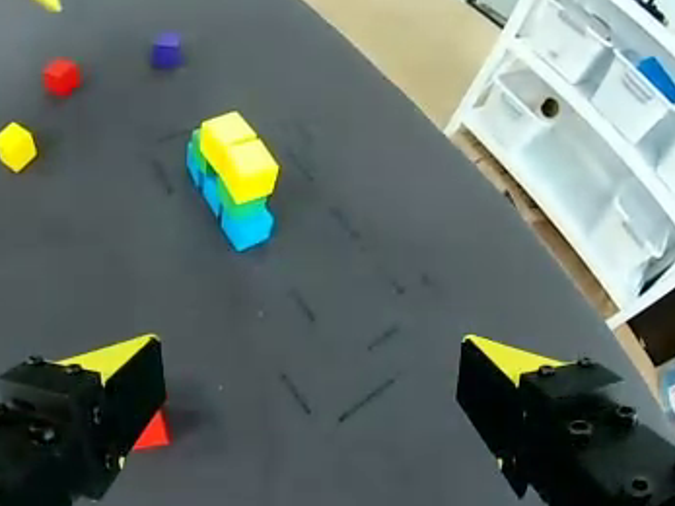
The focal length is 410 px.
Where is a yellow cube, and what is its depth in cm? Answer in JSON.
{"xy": [249, 174], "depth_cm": 27.5}
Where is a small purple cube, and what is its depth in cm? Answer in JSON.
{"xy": [168, 57], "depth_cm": 45.0}
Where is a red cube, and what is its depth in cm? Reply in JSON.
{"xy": [61, 74], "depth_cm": 36.5}
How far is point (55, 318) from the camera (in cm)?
25.1
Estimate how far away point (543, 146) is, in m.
1.68
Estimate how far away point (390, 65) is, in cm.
208.5
